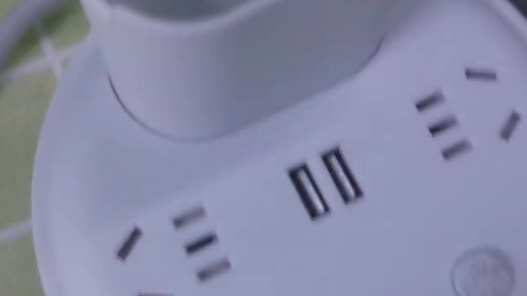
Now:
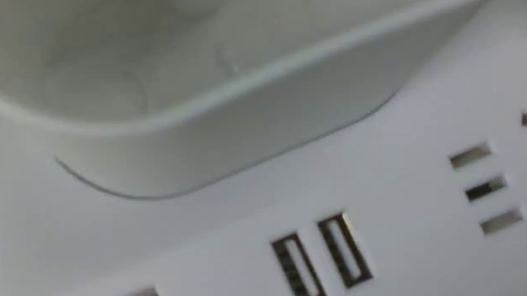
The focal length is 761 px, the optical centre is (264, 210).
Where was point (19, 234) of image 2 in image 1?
[102, 173]
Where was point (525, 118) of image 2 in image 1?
[468, 71]
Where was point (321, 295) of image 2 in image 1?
[326, 210]
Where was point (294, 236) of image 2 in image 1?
[304, 166]
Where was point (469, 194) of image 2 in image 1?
[432, 130]
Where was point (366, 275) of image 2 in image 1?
[359, 193]
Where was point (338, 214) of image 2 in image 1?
[335, 149]
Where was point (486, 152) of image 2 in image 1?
[442, 98]
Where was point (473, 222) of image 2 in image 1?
[436, 150]
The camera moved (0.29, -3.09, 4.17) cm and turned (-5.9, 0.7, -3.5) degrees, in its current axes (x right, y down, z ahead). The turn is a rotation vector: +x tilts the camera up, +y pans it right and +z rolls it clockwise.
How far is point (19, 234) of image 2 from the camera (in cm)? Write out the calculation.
Same point in image 1: (102, 173)
Lens distortion: small
With the camera's turn undone = (102, 173) rotated by (5.9, -0.7, 3.5) degrees = (95, 83)
Parallax in y = 83 - 234 = -151 px
Pixels from centre = 83 - 210 = -127 px
Depth = (focal length * move down - pixels from centre * move ahead) / parallax = (761 * (-3.09) - (-127) * 4.17) / (-151) = (-2351.49 - (-529.59)) / (-151) = -1821.9 / (-151) = 12.1 cm
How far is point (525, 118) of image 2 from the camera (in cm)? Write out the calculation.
Same point in image 1: (468, 71)
Lens distortion: small
With the camera's turn undone = (468, 71) rotated by (5.9, -0.7, 3.5) degrees = (473, 2)
Parallax in y = 2 - 118 = -116 px
Pixels from centre = 2 - 210 = -208 px
Depth = (focal length * move down - pixels from centre * move ahead) / parallax = (761 * (-3.09) - (-208) * 4.17) / (-116) = (-2351.49 - (-867.36)) / (-116) = -1484.13 / (-116) = 12.8 cm
